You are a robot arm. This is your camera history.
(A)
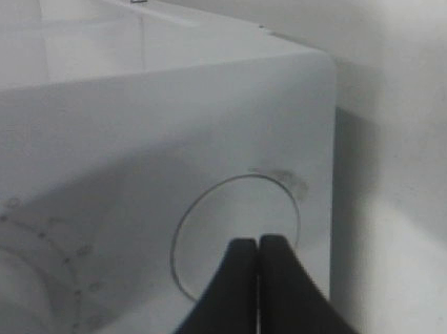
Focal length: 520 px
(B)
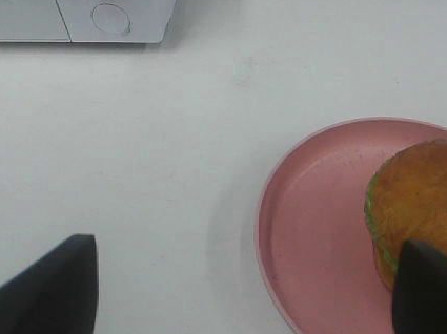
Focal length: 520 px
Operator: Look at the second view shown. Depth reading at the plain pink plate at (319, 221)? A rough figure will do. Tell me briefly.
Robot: Roughly 0.39 meters.
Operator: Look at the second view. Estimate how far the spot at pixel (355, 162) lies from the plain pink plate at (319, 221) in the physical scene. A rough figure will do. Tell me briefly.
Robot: Around 0.06 meters, point to point.
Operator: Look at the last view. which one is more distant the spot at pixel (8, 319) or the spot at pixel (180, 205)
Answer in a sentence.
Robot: The spot at pixel (180, 205) is further away.
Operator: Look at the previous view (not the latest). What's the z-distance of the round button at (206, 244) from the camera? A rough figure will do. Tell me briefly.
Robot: Maybe 0.13 meters.
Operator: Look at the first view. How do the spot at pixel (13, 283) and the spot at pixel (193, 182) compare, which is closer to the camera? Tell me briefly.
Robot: The spot at pixel (13, 283), by the look of it.
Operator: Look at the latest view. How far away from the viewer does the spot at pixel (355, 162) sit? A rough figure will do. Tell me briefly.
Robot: Maybe 0.42 meters.
